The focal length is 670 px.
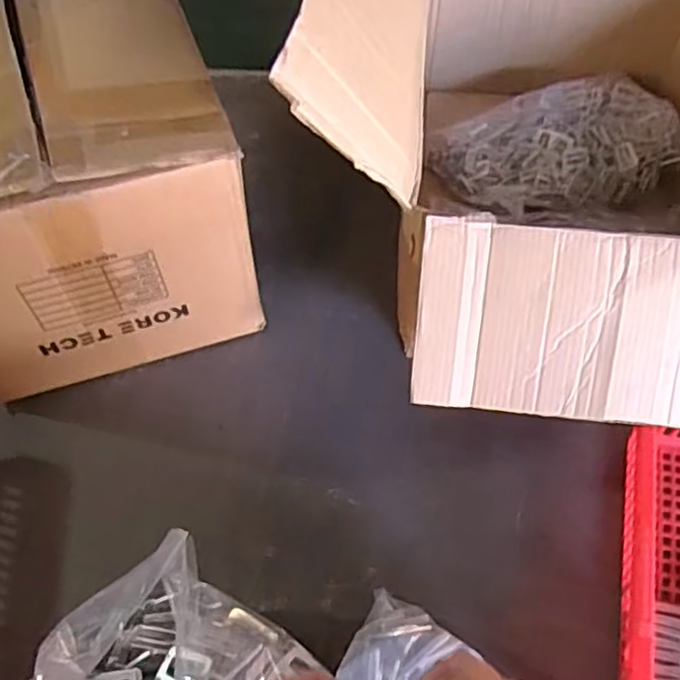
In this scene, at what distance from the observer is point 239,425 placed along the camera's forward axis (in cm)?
77.7

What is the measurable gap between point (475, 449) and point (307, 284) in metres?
0.323

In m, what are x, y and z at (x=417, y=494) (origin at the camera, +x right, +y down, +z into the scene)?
(0.085, 0.171, 0.705)

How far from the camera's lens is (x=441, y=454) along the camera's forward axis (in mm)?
745

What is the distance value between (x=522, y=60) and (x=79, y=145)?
75.3 cm

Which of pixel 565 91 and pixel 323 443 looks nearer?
pixel 323 443

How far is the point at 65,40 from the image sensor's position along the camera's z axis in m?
0.749

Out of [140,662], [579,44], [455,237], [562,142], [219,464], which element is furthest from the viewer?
[579,44]

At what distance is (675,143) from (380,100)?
0.506 metres

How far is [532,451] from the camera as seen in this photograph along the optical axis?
77.3 cm

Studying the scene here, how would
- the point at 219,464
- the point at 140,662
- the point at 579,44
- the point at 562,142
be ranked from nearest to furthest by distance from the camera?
the point at 140,662, the point at 219,464, the point at 562,142, the point at 579,44

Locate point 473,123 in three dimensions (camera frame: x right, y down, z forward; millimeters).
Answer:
(198, -309, 1026)

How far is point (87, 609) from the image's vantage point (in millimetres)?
527

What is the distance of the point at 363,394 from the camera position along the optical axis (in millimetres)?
805

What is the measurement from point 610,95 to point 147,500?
832 millimetres

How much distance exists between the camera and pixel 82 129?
0.665 metres

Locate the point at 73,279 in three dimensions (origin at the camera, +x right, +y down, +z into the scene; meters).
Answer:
(-0.271, -0.056, 0.703)

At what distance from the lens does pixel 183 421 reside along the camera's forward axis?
77.8 cm

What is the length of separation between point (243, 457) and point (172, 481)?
0.270 ft

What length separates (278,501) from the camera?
0.725 m

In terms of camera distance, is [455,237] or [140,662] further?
[455,237]

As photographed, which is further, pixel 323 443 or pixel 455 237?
pixel 323 443

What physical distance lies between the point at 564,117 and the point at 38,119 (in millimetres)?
673
